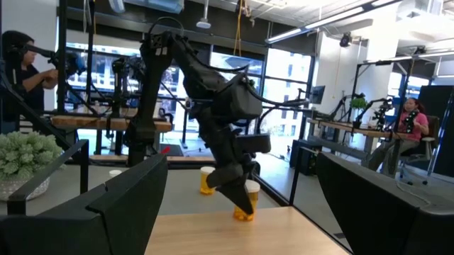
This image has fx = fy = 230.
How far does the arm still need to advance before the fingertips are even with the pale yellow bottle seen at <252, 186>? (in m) 0.273 m
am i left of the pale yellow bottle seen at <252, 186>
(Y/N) Y
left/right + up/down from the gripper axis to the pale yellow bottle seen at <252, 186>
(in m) right: 0.039 m, then down: 0.203 m
